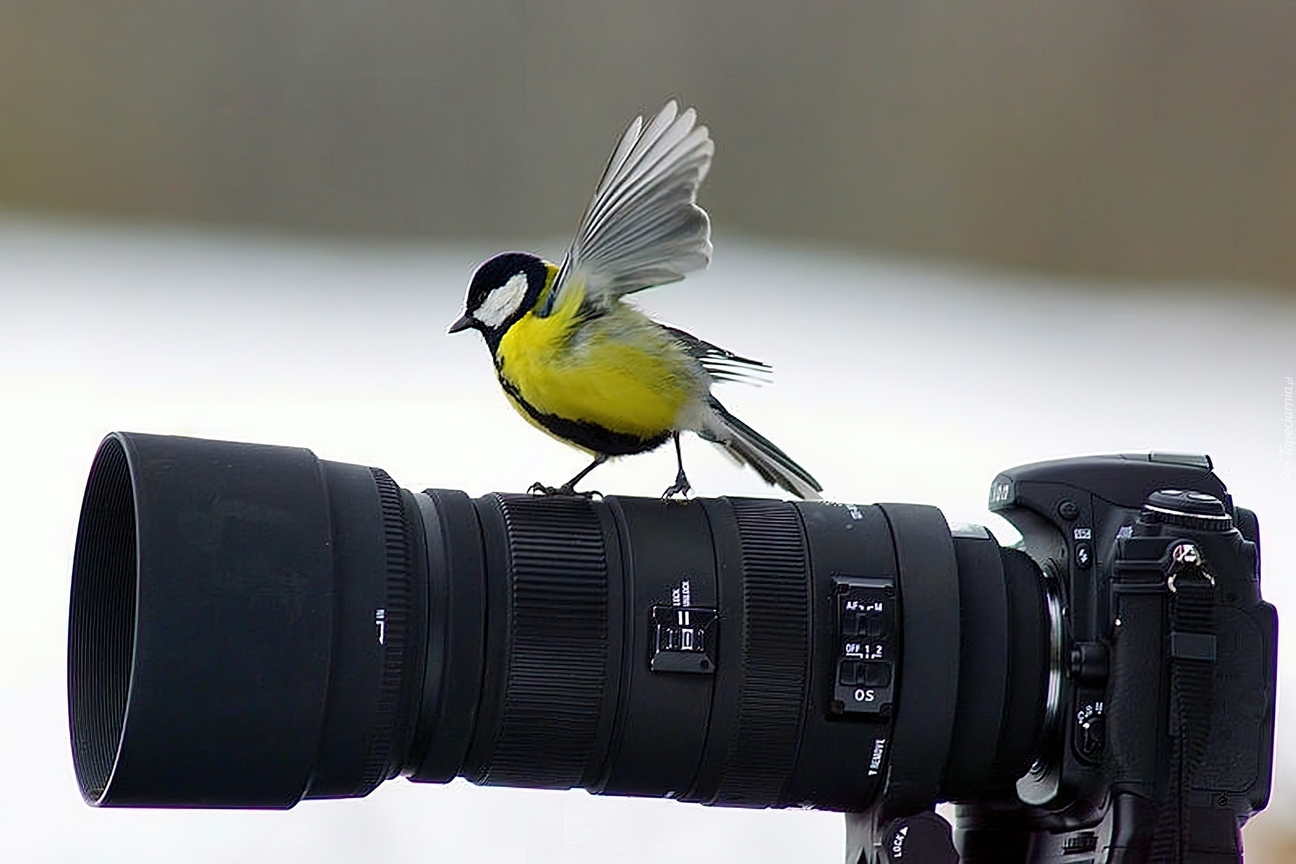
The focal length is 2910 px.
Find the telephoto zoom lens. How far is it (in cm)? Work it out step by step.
Location: (534, 642)
Edge pixels: (75, 619), (1047, 666)
Size in pixels = sqrt((1047 - 75)^2 + (666 - 619)^2) = 973 px
Real size: about 29.0 cm
Distance = focal length * real size / size in pixels = 2910 * 29.0 / 973 = 86.7 cm
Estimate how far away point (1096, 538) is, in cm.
88.8
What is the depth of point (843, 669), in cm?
87.4
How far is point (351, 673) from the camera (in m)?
0.839
